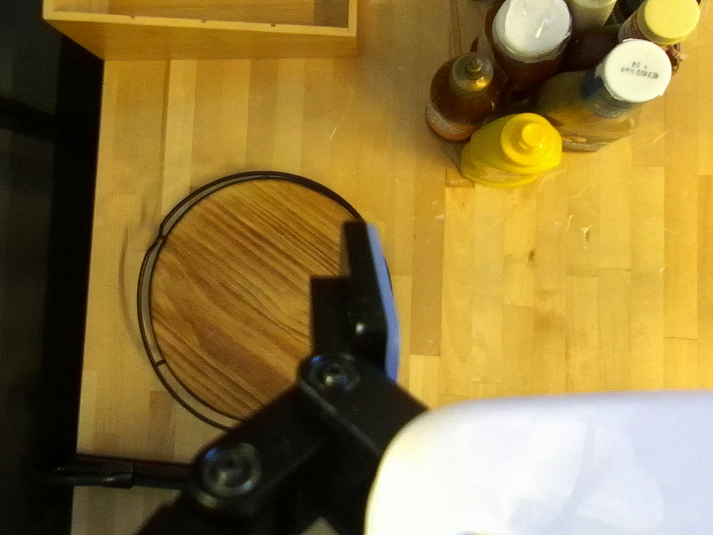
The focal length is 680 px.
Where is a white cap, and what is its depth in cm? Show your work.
Position in the image: (530, 29)
Edge pixels: (502, 3), (563, 46)
Apparent size = √((563 - 502)² + (46 - 3)²) = 75 px
Real size ≈ 5.5 cm
Distance = focal length · real size / apparent size = 680 · 5.5 / 75 = 49.9 cm
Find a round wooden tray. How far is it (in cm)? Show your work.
Position in the image: (248, 239)
Edge pixels: (185, 406), (279, 172)
Apparent size = √((279 - 185)² + (406 - 172)²) = 252 px
Real size ≈ 24.1 cm
Distance = focal length · real size / apparent size = 680 · 24.1 / 252 = 65.0 cm
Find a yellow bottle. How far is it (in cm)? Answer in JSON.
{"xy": [512, 149], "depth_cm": 51.7}
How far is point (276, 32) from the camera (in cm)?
60.4
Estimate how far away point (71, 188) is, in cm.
95.5
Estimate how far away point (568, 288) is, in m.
0.632
